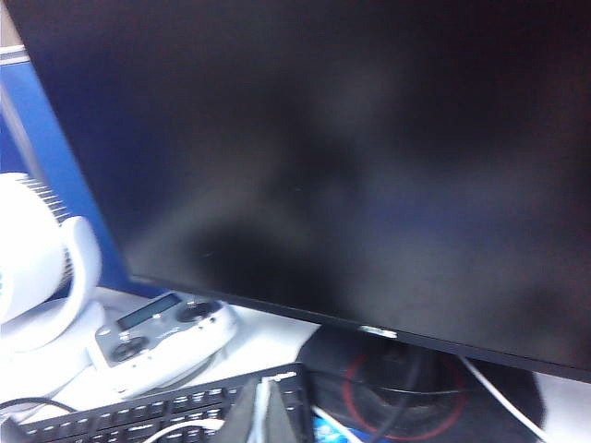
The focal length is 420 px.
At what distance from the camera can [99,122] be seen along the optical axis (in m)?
0.374

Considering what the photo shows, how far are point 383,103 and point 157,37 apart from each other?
169 mm

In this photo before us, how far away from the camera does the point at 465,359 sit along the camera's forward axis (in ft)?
1.400

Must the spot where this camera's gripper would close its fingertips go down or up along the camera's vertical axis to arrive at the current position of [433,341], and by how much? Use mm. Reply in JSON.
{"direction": "down", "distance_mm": 57}

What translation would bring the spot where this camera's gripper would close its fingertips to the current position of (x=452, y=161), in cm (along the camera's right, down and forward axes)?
(9.7, -7.1, 15.0)

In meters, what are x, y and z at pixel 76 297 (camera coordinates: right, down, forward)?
(-0.330, 0.114, 0.621)

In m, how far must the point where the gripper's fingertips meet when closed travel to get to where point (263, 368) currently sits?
0.449

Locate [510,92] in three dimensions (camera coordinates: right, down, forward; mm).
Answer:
(106, -64, 213)

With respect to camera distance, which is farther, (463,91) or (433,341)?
(433,341)

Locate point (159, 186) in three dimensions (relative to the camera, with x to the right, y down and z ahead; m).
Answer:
(-0.129, -0.030, 0.384)

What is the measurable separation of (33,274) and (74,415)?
0.623 ft

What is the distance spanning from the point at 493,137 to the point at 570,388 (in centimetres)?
33.6

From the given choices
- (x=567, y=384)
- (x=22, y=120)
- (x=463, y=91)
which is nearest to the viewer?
(x=463, y=91)

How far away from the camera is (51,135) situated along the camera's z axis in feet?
2.166

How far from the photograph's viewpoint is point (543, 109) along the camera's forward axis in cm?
20.9

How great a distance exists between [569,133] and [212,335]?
17.29 inches

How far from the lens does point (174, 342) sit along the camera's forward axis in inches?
20.09

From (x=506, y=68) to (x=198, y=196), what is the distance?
0.834 feet

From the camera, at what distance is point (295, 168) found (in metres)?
0.302

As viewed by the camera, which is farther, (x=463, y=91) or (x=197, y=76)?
(x=197, y=76)

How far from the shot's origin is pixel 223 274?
1.349 feet

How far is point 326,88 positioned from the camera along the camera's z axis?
0.258 meters

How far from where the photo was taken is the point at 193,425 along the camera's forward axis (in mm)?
432

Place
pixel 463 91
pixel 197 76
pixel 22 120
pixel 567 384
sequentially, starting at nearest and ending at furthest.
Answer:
pixel 463 91, pixel 197 76, pixel 567 384, pixel 22 120

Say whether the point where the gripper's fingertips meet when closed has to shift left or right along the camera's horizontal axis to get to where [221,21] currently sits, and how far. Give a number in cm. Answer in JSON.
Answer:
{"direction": "left", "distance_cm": 4.2}

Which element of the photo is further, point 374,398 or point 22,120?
point 22,120

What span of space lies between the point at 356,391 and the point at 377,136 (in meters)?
0.299
